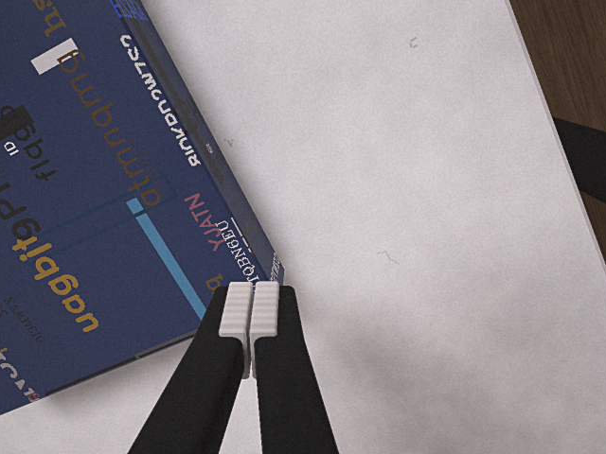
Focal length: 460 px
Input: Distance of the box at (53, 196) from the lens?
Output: 13.1 cm.
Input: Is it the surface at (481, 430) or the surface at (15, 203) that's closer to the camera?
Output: The surface at (15, 203).
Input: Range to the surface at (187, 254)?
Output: 13.8 cm.
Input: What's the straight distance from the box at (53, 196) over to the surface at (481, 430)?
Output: 19.0 cm.
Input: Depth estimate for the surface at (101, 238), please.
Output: 13.6 cm.
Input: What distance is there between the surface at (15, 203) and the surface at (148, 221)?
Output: 3.9 cm.
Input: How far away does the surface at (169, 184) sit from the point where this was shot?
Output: 13.0 cm.
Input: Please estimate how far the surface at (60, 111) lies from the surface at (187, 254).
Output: 5.3 cm.
